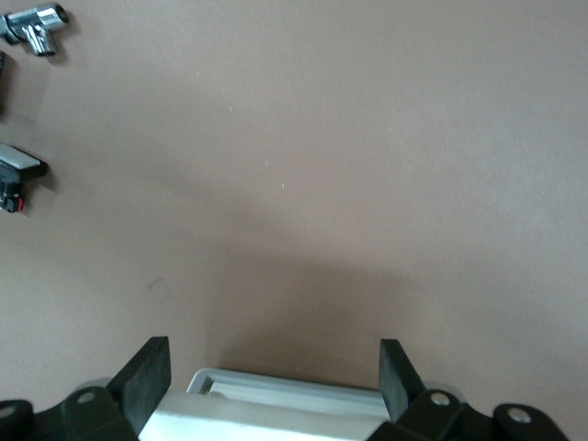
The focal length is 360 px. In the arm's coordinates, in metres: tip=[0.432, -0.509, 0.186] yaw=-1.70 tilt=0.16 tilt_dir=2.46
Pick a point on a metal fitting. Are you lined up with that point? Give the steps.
Metal fitting: pixel (33, 25)
Where the gripper would land: (302, 243)
Error right in the picture: about -0.231 m
Error up in the picture: about 0.202 m
Picture right, in the arm's axes = (cos(yaw), sin(yaw)) = (cos(-1.70), sin(-1.70)) = (-0.129, -0.992)
Picture up, in the arm's axes = (-sin(yaw), cos(yaw)) = (0.992, -0.129)
Move = error right * picture right + error up * picture up = -0.231 * (-0.129, -0.992) + 0.202 * (0.992, -0.129) = (0.230, 0.203) m
Goal = tip + move = (0.432, -0.509) + (0.230, 0.203) = (0.662, -0.306) m
Length of the move = sqrt(0.230^2 + 0.203^2) = 0.307 m
Lined up (within 0.02 m)? 0.307 >= 0.02, so no
